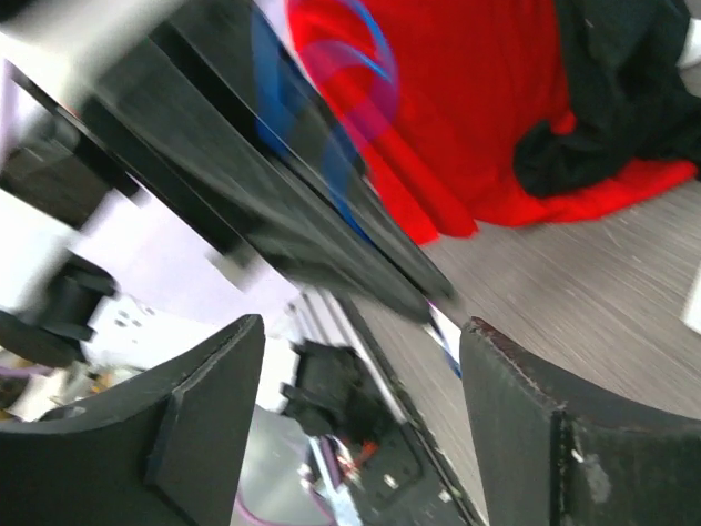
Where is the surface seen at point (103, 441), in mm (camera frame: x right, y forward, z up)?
(-31, 62, -23)

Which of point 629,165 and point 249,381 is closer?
point 249,381

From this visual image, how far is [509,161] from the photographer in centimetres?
61.0

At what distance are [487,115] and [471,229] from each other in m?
0.15

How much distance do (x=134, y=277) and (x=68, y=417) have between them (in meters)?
0.72

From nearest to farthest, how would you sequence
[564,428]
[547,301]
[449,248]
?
[564,428]
[547,301]
[449,248]

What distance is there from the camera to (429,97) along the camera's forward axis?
1.598 ft

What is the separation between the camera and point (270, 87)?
15.1 centimetres

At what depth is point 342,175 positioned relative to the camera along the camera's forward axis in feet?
0.50

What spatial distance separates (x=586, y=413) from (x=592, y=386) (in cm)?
1.9

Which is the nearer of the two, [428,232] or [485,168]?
[428,232]

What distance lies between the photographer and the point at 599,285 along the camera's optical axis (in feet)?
1.63

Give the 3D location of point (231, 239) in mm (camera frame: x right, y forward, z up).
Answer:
(-48, 195, 10)

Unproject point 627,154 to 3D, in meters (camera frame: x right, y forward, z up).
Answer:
(0.313, 0.528, 0.122)

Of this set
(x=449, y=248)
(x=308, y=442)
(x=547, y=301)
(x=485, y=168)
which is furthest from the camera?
(x=449, y=248)

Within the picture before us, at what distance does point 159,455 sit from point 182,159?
95 millimetres

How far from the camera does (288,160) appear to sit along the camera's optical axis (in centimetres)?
15.2

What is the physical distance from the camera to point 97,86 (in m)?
0.14

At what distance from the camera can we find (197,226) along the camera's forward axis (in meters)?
0.19

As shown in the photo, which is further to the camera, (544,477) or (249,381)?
(249,381)

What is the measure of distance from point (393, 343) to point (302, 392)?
197mm

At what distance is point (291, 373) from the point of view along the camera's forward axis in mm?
485

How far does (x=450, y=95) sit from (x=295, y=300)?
46.5cm
